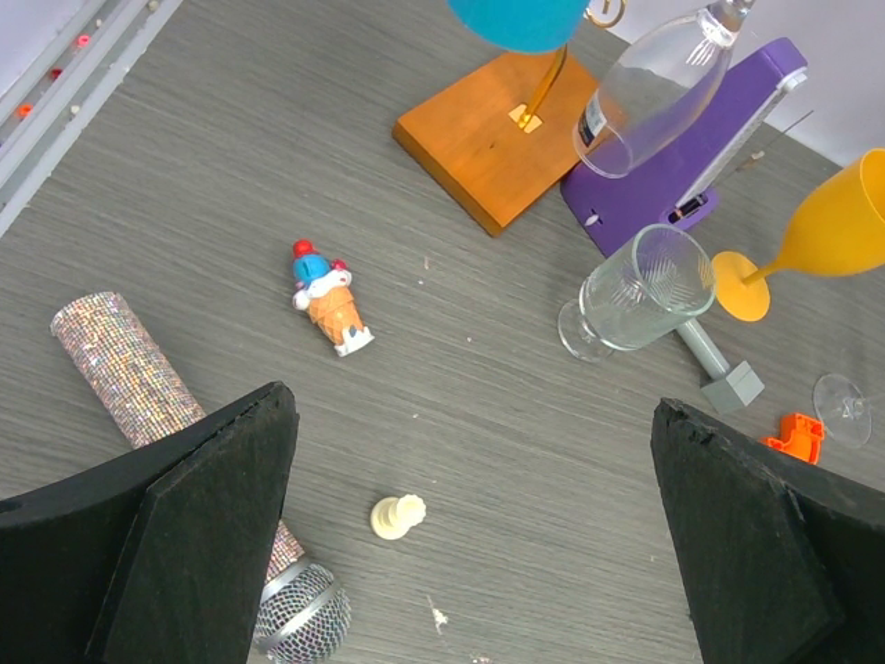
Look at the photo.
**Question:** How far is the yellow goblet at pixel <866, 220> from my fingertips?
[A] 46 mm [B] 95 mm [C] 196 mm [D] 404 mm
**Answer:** D

